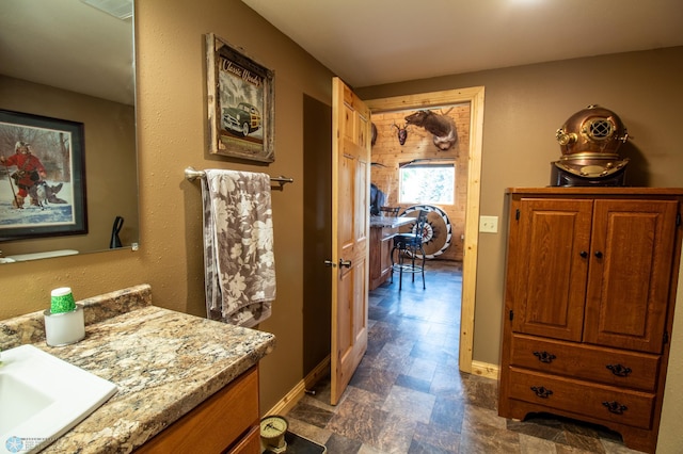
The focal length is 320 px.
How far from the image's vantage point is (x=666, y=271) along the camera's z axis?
1621 millimetres

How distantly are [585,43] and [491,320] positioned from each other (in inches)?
73.6

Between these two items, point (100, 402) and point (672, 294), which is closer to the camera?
point (100, 402)

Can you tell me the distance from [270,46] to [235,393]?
1.65m

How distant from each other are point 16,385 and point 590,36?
2748 millimetres

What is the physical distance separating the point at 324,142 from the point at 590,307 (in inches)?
75.5

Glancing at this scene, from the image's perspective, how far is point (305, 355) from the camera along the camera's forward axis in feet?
7.23

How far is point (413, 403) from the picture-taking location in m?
2.09

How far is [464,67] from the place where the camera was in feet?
7.35

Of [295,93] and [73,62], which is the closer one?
[73,62]

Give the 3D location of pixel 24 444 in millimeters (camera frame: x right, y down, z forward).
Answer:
(-484, 333, 486)

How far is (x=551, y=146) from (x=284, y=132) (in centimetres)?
177

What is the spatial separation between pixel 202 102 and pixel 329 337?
1.93 metres

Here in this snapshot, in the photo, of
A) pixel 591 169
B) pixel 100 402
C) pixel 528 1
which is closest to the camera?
pixel 100 402

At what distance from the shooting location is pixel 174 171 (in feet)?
4.01

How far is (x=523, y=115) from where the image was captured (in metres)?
2.20

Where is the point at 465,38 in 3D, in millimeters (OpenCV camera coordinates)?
(708, -1072, 1816)

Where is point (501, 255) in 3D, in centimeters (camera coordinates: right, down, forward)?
(116, 21, 233)

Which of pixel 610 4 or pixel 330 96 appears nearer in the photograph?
pixel 610 4

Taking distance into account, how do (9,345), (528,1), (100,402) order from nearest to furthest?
(100,402)
(9,345)
(528,1)

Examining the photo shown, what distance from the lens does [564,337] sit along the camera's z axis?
6.00ft

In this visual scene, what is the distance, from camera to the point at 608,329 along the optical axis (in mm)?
1737

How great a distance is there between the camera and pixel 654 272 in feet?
5.38
